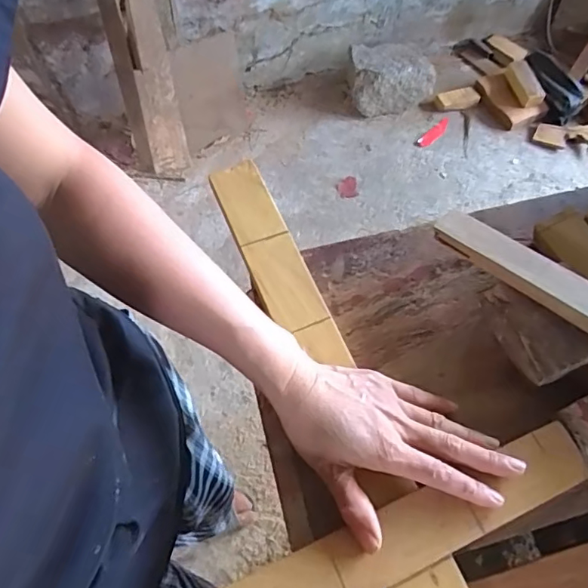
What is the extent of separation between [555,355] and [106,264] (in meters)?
0.35

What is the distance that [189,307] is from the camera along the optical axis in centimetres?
35.6

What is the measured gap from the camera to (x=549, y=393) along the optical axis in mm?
424

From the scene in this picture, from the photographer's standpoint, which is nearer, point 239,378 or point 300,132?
point 239,378

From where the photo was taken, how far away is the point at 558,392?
423mm

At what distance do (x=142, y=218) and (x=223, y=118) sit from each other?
139.2 cm

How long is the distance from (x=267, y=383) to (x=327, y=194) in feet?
4.29

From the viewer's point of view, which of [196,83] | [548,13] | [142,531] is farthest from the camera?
[548,13]

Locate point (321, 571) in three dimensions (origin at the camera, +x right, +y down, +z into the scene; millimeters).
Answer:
(19, 183, 354)

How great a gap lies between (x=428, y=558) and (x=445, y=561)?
0.054 ft

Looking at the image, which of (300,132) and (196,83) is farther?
(300,132)

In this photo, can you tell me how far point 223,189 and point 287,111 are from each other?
134.6cm

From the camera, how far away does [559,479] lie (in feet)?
1.25

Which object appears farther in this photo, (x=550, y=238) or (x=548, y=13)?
(x=548, y=13)

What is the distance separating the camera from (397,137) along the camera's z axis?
1699mm

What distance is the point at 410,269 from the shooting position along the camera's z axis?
0.50 meters

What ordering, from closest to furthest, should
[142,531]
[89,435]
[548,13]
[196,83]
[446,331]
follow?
[89,435], [142,531], [446,331], [196,83], [548,13]

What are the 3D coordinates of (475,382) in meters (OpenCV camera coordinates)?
(0.153, 0.073, 0.440)

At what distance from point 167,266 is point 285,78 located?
1.61 meters

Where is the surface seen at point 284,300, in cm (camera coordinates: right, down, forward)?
(-0.8, 0.4, 46.4)

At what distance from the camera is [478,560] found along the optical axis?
0.40m

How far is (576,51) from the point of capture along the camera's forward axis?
1957 millimetres

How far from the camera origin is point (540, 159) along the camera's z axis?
1678mm
